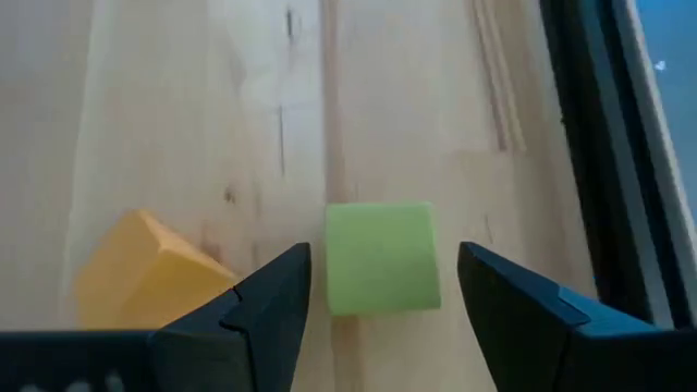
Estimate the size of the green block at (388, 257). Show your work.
True size ≈ 3.0 cm
Edge pixels: (326, 260), (435, 256)
Apparent size = √((435 − 326)² + (260 − 256)²) = 109 px
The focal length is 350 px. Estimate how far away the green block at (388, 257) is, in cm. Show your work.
Depth = focal length × true size / apparent size = 350 × 3.0 / 109 = 9.6 cm
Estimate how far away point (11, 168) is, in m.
0.122
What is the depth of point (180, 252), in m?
0.096
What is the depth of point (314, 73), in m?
0.140
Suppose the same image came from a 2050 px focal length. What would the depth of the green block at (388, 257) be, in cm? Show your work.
Depth = focal length × true size / apparent size = 2050 × 3.0 / 109 = 56.4 cm
